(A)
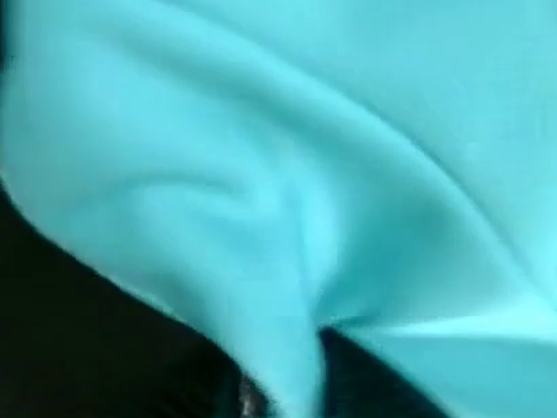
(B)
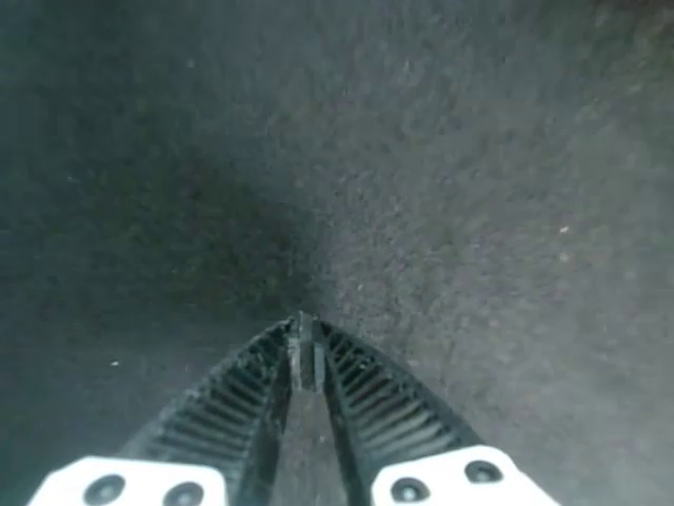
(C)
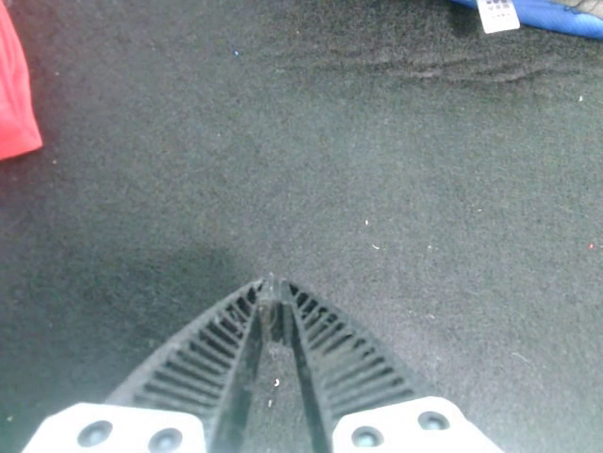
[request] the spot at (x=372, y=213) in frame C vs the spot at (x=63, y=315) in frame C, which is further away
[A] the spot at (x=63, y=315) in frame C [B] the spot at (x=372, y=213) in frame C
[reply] B
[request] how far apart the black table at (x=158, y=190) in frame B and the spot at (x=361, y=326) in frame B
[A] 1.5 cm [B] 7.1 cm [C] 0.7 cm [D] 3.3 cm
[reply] B
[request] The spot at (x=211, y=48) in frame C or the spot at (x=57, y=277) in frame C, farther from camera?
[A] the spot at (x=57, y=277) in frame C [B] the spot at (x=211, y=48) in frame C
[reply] B
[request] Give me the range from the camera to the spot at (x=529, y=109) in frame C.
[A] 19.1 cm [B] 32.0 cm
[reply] A
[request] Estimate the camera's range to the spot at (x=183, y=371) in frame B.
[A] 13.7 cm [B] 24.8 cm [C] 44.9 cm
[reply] A
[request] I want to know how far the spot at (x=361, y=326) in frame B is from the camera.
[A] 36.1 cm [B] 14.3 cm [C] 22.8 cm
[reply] B
